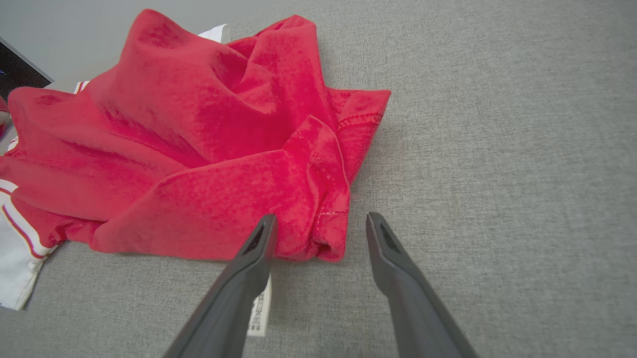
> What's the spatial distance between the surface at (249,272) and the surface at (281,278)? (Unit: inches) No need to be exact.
2 in.
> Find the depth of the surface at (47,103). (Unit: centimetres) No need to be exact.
21 cm.
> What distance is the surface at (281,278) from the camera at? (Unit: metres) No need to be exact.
0.13 m.
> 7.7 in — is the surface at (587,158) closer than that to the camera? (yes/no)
Yes.
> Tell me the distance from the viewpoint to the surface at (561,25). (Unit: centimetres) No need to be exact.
16 cm.
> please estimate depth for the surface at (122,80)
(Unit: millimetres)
141 mm.
